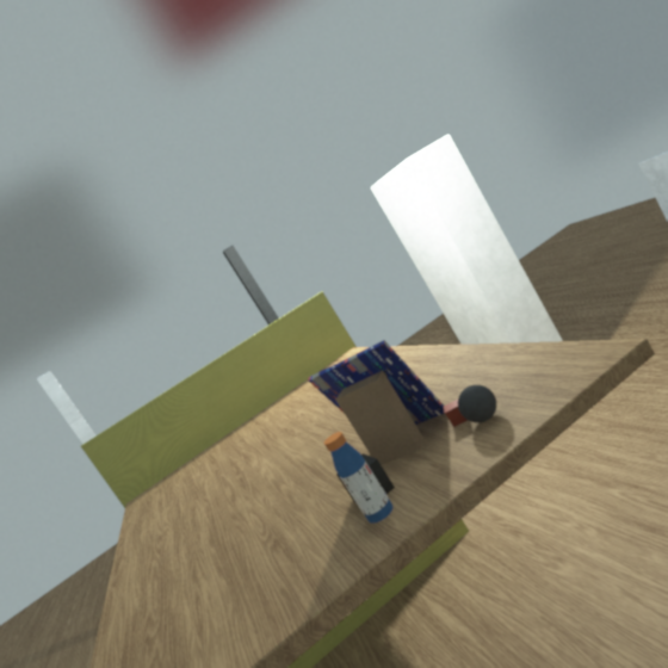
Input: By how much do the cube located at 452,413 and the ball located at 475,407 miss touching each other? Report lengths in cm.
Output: Approx. 1 centimeter.
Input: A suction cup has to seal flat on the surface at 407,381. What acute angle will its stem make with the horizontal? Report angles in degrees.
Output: Approx. 26°.
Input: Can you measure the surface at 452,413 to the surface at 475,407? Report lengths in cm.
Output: Approx. 7 centimeters.
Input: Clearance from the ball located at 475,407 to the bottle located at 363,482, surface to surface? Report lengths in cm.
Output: Approx. 18 centimeters.
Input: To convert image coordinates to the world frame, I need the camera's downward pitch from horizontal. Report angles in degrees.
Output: Approx. 8°.
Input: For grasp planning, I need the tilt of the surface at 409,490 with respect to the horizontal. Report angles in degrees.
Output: Approx. 0°.
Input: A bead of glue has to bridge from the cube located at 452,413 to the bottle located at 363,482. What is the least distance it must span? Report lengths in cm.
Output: Approx. 19 centimeters.
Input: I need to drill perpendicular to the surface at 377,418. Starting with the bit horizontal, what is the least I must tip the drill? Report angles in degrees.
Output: Approx. 0°.
